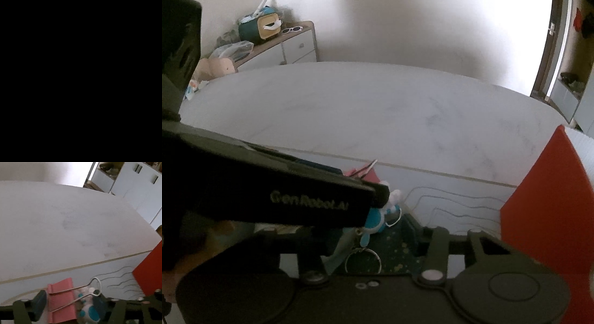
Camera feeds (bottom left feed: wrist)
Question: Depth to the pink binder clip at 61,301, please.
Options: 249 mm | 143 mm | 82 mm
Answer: 143 mm

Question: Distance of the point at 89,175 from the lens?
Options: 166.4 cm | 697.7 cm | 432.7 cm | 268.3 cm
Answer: 268.3 cm

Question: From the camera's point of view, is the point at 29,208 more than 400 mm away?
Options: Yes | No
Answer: No

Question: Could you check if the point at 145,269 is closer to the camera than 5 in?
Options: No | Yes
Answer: No

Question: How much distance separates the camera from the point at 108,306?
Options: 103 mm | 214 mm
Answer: 103 mm

